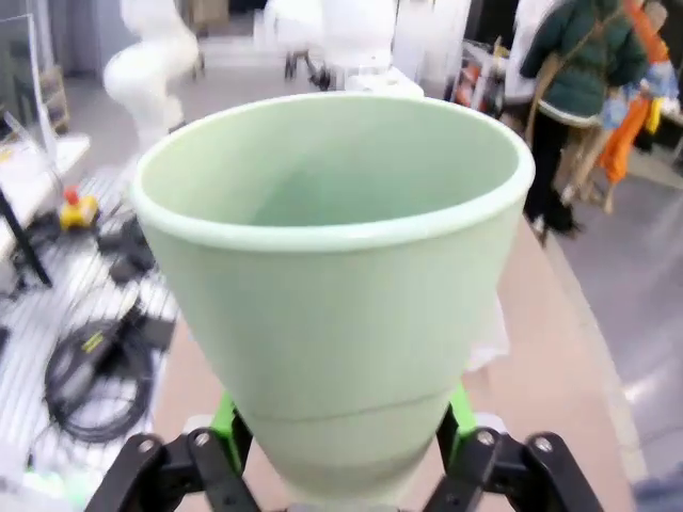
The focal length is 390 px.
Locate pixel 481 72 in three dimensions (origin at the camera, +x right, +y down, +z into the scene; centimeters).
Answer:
(102.4, -145.9, 249.5)

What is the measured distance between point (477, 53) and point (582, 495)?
3.148 meters

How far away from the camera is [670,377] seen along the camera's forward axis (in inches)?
56.54

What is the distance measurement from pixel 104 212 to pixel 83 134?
246.4 centimetres

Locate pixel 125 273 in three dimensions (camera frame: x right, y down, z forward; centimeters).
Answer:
(-42.6, 1.0, 67.4)

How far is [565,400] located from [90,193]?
1107mm

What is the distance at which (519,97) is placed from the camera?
73.73 inches

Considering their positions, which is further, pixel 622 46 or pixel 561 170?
pixel 561 170

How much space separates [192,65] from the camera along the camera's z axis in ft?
2.340

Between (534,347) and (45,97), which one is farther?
(45,97)

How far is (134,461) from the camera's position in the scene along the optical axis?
8.0 centimetres

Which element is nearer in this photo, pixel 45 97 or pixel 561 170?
pixel 561 170

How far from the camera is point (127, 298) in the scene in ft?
2.136

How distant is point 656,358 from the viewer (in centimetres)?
151.4

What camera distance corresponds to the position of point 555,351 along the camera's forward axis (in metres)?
0.497

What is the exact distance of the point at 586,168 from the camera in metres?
1.869

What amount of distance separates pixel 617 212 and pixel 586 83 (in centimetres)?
150.1
